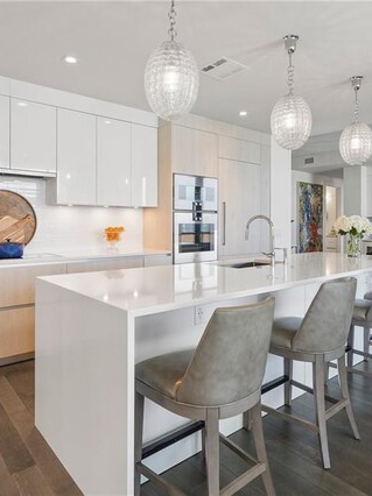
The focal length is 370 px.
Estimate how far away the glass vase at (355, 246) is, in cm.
360.4
